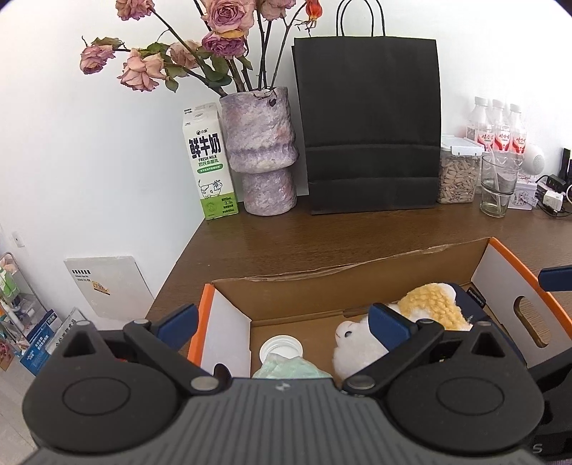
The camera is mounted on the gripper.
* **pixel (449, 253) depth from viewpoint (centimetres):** 25.7
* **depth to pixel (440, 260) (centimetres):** 26.2
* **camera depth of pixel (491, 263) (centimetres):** 24.8
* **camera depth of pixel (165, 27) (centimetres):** 41.2
